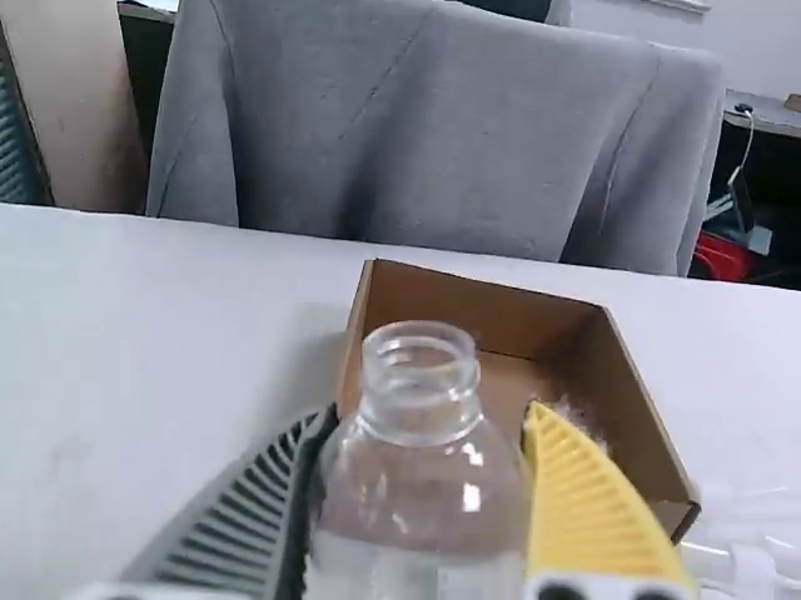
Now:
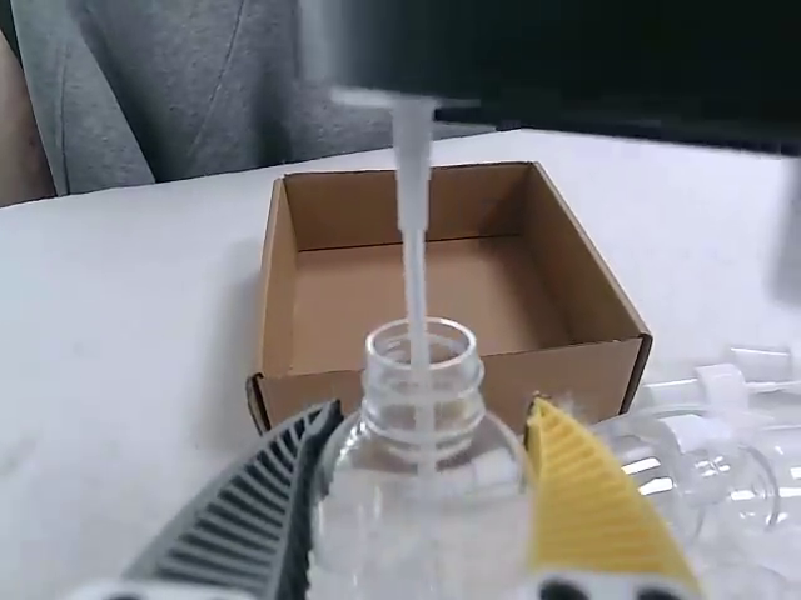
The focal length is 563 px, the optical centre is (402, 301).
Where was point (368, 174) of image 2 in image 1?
[449, 277]
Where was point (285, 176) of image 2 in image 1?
[376, 260]
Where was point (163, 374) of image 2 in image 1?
[221, 411]
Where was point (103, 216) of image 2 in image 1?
[192, 247]
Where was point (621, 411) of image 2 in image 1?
hidden
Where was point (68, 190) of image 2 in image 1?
[158, 213]
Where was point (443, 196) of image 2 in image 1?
[513, 314]
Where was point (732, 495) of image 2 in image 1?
out of view
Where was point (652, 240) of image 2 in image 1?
[699, 407]
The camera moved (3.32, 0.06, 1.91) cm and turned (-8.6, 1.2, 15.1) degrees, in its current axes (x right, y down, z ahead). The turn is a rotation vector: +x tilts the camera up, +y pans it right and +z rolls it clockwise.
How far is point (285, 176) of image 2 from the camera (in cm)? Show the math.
Same point in image 1: (376, 260)
Lens distortion: small
With the camera's turn undone = (376, 260) rotated by (8.6, -1.2, -15.1) degrees = (342, 184)
Disparity in x = 342 - 285 = 57 px
Pixels from centre = 342 - 402 = -60 px
Depth = (focal length * move right - pixels from centre * move ahead) / disparity = (563 * 3.32 - (-60) * 1.91) / 57 = (1869.16 - (-114.6)) / 57 = 1983.76 / 57 = 34.8 cm
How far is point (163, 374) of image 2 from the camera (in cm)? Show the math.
Same point in image 1: (221, 411)
Lens distortion: small
With the camera's turn undone = (221, 411) rotated by (8.6, -1.2, -15.1) degrees = (236, 370)
Disparity in x = 236 - 163 = 73 px
Pixels from centre = 236 - 402 = -166 px
Depth = (focal length * move right - pixels from centre * move ahead) / disparity = (563 * 3.32 - (-166) * 1.91) / 73 = (1869.16 - (-317.06)) / 73 = 2186.22 / 73 = 29.9 cm
